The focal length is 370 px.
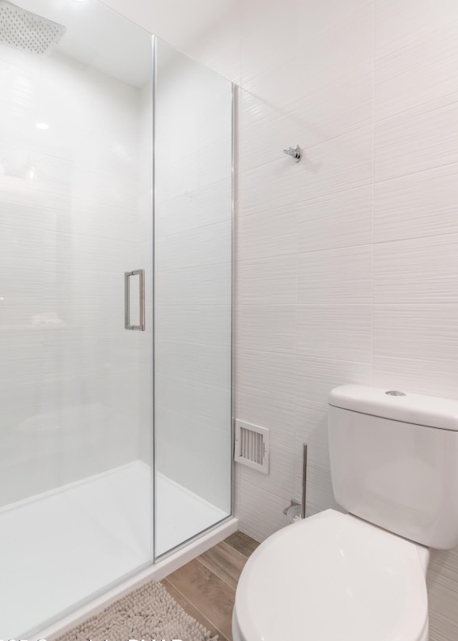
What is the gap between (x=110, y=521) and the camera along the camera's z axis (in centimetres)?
168

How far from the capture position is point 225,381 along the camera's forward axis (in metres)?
1.72

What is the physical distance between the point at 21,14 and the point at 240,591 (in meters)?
1.99

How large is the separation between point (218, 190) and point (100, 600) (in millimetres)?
1632

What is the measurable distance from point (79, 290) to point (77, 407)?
606 millimetres

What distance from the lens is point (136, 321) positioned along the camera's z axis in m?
1.81

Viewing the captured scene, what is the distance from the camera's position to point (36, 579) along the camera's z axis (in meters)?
1.32

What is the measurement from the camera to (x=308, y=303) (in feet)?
4.59

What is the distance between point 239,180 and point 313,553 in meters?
1.43

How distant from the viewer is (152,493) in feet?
5.20

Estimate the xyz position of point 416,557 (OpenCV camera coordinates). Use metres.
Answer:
(0.44, 0.55, 0.87)

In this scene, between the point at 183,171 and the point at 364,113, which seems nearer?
the point at 364,113

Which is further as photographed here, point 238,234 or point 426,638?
point 238,234

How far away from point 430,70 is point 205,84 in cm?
96

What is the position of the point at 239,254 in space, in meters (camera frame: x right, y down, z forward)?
(0.05, -0.30, 1.67)

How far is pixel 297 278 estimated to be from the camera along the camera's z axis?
1433 millimetres

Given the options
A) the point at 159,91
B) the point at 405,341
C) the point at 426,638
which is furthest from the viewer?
the point at 159,91

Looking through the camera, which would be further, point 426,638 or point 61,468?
point 61,468

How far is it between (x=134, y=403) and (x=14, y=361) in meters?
0.61

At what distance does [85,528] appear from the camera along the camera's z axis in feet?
5.38

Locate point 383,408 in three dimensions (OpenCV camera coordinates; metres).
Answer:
(0.43, 0.24, 1.03)

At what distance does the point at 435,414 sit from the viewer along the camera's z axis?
937 millimetres

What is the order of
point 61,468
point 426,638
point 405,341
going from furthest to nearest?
point 61,468 > point 405,341 > point 426,638
